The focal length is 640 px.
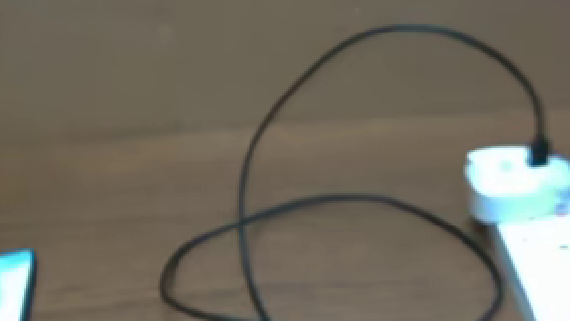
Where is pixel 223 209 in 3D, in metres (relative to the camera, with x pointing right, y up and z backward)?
(-0.055, -0.044, -0.563)

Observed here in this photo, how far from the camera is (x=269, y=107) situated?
2.257 ft

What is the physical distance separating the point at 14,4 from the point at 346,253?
425 millimetres

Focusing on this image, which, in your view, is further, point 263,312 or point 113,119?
point 113,119

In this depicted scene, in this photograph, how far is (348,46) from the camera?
0.653 meters

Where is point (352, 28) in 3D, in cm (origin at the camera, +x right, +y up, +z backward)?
(6.3, 12.7, -64.4)

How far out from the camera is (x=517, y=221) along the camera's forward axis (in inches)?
18.33

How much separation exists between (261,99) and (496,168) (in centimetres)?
28.4

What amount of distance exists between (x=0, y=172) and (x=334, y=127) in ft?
1.175

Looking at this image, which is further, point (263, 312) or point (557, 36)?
point (557, 36)

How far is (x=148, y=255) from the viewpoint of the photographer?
20.31 inches

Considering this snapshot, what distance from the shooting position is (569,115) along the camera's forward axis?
647 millimetres

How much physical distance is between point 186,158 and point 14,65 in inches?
8.59

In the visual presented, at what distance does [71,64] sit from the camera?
2.216 feet

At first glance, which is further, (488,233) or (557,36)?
(557,36)

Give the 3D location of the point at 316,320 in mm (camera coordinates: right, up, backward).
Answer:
(21, -110, -436)

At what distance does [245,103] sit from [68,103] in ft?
0.649

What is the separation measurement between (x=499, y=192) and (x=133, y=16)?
395mm

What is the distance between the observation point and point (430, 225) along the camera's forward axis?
0.516m

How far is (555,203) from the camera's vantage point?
0.460 metres

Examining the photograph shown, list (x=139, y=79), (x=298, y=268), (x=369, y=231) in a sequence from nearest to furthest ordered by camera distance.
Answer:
(x=298, y=268)
(x=369, y=231)
(x=139, y=79)

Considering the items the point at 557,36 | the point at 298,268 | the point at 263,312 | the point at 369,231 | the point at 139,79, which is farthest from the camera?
the point at 139,79

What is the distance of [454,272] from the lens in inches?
18.28
